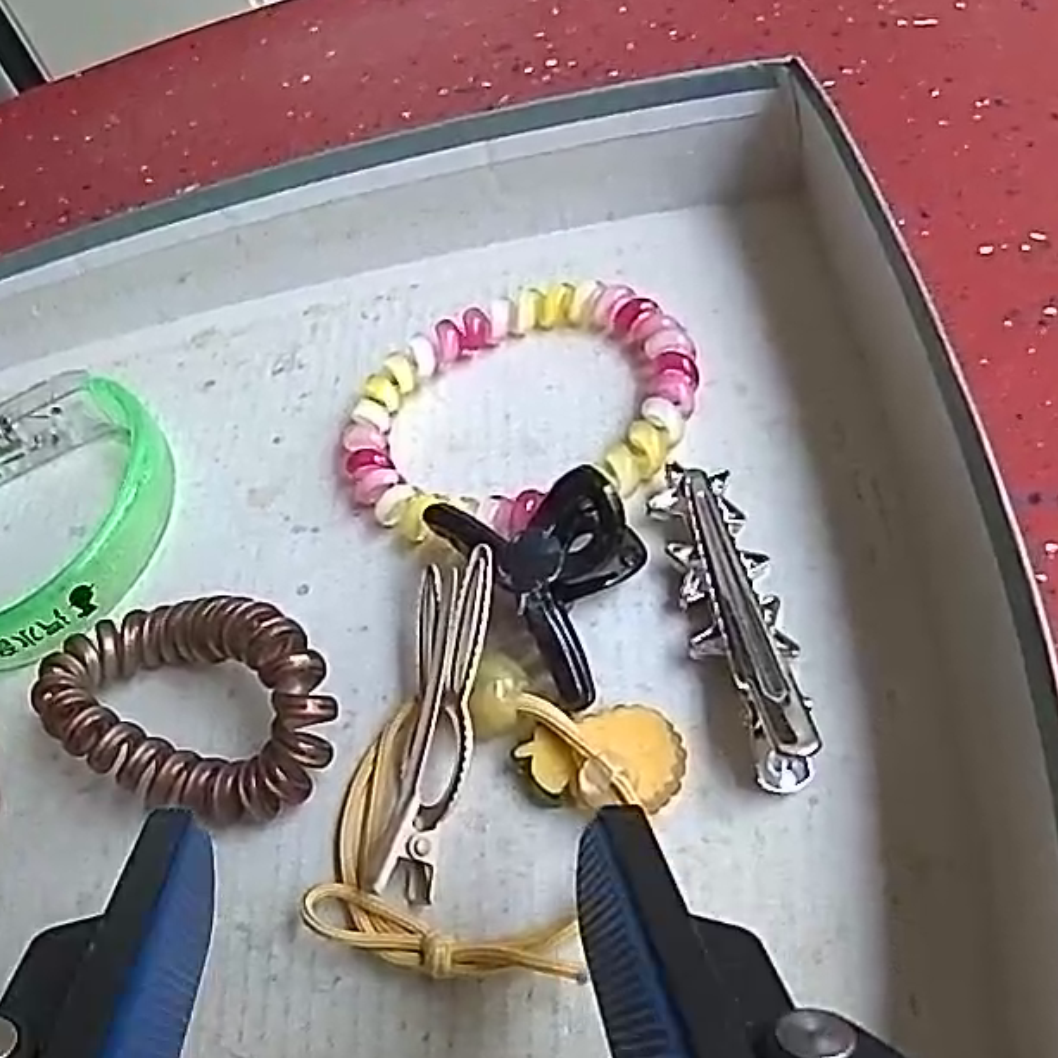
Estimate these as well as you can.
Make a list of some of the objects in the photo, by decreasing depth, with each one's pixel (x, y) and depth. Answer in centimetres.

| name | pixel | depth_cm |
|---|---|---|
| colorful beaded bracelet | [663, 354] | 19.7 |
| brown spiral hair tie | [258, 634] | 17.5 |
| black hair claw clip | [580, 542] | 17.0 |
| silver hair clip | [453, 615] | 17.0 |
| silver hair clip | [737, 623] | 16.1 |
| yellow hair tie | [625, 753] | 15.6 |

